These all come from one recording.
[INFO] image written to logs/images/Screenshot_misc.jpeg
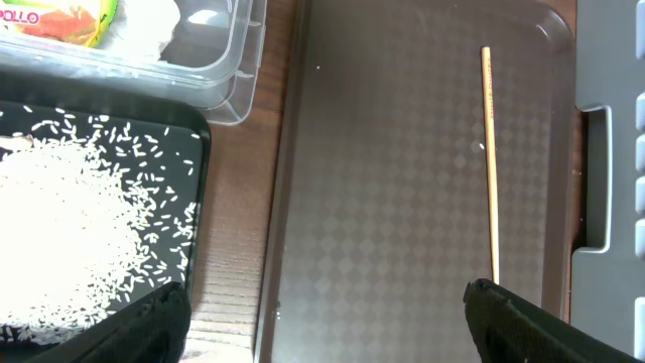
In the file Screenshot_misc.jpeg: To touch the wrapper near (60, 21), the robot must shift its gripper 17.7 cm to the left, 7.3 cm up and 17.2 cm forward.
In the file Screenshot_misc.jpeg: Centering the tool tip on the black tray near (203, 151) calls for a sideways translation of 9.7 cm to the left.
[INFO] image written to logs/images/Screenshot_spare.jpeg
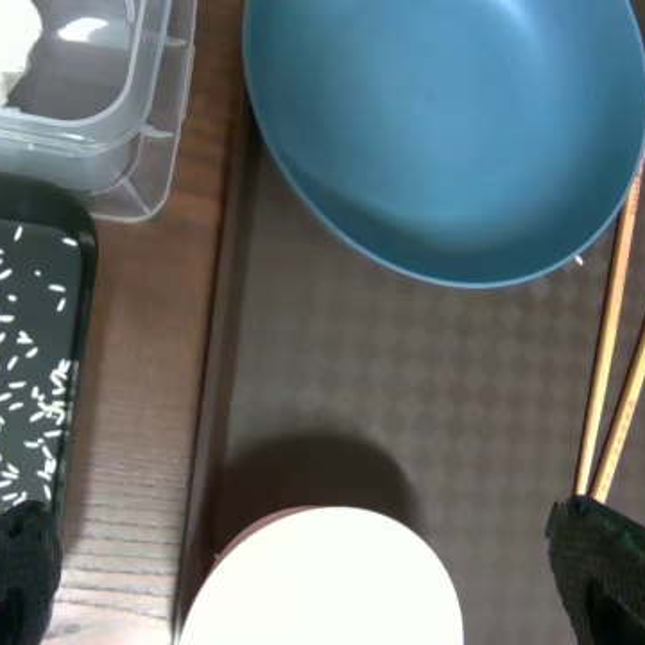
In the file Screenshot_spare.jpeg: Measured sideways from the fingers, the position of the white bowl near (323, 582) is 1.0 cm to the right.
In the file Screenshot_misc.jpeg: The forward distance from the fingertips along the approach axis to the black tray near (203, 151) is 17.4 cm.
